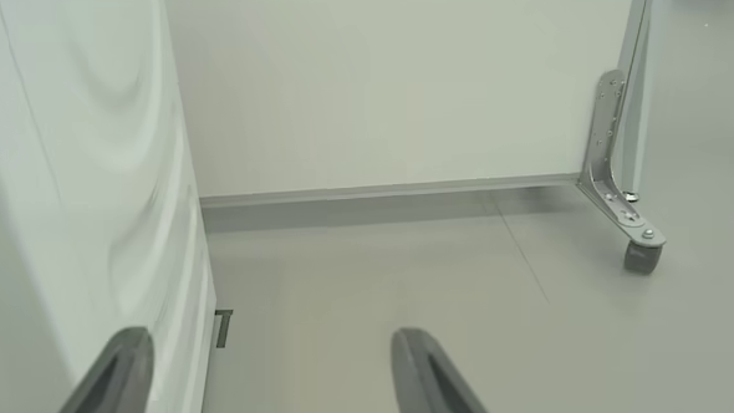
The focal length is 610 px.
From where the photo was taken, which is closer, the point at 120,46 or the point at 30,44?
the point at 30,44

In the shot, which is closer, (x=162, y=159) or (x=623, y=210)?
(x=162, y=159)

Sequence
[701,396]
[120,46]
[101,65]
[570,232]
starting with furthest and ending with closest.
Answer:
[570,232] → [701,396] → [120,46] → [101,65]

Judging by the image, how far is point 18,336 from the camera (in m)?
0.276

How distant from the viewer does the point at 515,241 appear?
3.345ft

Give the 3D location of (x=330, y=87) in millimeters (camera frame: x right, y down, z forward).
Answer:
(-59, -165, 915)

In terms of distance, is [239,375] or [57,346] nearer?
[57,346]

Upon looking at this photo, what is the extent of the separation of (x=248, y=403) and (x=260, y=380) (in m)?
0.044

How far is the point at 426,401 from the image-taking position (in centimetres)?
9.5

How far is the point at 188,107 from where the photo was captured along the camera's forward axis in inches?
35.17

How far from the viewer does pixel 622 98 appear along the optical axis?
0.996 meters

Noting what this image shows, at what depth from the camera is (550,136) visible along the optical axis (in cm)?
99.5

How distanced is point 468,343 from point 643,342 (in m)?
0.203

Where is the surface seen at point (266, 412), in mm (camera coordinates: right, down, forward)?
(-113, 230, 661)

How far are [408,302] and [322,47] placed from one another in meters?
0.367

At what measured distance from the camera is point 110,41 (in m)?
0.437

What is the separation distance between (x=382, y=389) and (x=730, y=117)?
1.168 meters

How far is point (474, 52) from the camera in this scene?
92.9 centimetres

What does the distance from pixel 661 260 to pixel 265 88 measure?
0.611 metres

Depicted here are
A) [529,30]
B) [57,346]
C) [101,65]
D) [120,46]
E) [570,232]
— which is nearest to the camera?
[57,346]

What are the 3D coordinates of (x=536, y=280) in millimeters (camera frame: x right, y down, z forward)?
(231, 106, 914)

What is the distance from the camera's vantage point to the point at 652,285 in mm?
902

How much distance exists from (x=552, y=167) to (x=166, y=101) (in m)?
0.621
